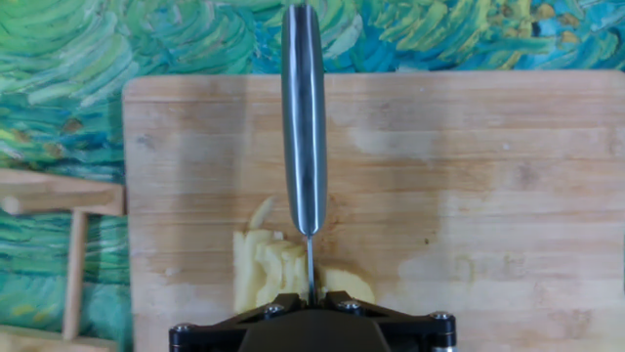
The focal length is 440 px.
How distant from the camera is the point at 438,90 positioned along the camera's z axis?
11.68 inches

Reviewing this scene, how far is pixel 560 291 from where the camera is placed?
0.947 feet

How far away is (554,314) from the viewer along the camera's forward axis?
28.9 centimetres

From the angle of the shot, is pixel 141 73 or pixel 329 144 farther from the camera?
pixel 141 73

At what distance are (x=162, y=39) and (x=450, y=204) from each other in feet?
0.62

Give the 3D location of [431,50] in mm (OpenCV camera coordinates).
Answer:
(79, -51, 310)

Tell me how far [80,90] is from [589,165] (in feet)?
0.95

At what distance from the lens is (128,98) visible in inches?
12.23

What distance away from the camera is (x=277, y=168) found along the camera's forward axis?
0.989 ft

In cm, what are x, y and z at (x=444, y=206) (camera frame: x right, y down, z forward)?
(8.4, 3.6, 29.3)

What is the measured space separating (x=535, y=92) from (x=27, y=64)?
28.7 cm

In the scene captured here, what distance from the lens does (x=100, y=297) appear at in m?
0.33

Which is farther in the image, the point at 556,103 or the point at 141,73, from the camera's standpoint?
the point at 141,73

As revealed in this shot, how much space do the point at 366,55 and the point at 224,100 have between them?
85 mm

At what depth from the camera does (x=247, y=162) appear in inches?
11.95

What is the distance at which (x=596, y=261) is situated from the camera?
288 mm

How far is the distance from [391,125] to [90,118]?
0.17m

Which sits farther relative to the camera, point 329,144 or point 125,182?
point 125,182

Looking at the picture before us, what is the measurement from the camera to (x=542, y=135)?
29.2cm

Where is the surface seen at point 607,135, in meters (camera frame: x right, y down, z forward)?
(0.170, -0.001, 0.291)

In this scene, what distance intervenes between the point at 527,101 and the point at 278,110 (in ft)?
0.44
